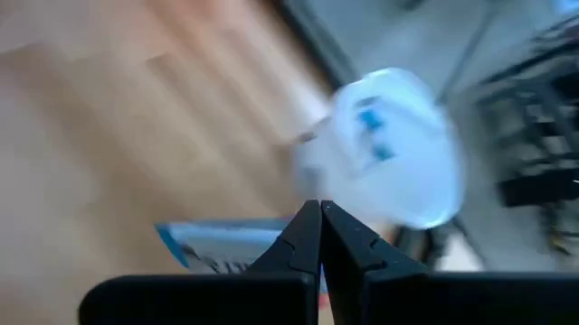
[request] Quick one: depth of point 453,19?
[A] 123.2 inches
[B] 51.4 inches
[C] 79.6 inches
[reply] A
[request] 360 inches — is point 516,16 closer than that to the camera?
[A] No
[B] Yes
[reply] B
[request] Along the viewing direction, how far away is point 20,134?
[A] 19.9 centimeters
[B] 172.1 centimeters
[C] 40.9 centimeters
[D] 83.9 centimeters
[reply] A
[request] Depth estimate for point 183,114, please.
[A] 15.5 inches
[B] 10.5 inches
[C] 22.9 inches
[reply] B
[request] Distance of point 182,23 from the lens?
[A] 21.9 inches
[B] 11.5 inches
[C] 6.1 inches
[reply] B
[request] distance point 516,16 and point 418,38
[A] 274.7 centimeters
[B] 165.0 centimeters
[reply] A
